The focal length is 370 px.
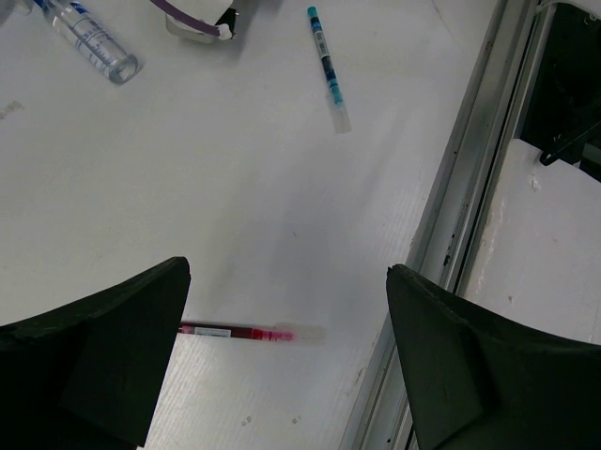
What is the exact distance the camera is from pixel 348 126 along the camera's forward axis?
14.67 inches

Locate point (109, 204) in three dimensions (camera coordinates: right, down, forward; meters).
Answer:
(-0.167, -0.021, 0.319)

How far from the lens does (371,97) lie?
15.10 inches

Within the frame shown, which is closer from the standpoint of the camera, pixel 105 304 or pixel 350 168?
pixel 105 304

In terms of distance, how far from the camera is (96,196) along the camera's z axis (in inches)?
12.56

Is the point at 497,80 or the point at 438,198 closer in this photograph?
the point at 438,198

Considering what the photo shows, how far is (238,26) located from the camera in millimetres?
373

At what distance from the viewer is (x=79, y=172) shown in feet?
1.050

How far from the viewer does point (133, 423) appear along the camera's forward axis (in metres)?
0.105

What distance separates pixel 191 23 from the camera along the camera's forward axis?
12.25 inches

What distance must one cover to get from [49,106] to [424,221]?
367 mm

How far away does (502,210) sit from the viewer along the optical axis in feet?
1.237

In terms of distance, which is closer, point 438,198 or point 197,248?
point 197,248

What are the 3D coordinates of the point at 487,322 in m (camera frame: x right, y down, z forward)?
(0.043, 0.022, 0.085)

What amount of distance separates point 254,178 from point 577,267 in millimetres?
346

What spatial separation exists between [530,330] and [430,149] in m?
0.332

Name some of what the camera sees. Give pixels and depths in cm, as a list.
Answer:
- metal rail (470,187): 39.0 cm
- blue pen (328,67): 37.3 cm
- tube (94,37): 31.6 cm

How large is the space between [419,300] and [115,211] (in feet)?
0.952
